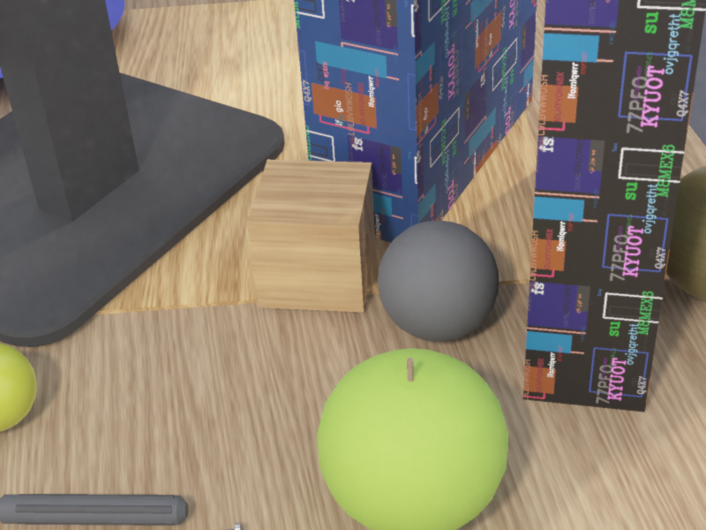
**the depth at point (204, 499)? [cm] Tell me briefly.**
The camera depth at point (204, 499) is 49.1 cm.

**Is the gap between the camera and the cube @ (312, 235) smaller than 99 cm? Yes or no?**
Yes.

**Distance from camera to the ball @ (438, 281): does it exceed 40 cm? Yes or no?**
Yes.

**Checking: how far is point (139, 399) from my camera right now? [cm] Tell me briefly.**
From the lens, point (139, 399) is about 53.9 cm away.

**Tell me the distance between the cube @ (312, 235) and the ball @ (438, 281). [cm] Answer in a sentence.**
Measured in 3D, the distance from the cube @ (312, 235) to the ball @ (438, 281) is 6.6 cm.

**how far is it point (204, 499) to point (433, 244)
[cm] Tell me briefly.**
The straight-line distance between point (204, 499) and point (433, 244) is 15.0 cm.

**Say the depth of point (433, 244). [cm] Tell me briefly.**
The camera's distance to point (433, 244) comes out to 52.7 cm.

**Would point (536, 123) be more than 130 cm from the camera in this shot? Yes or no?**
No.

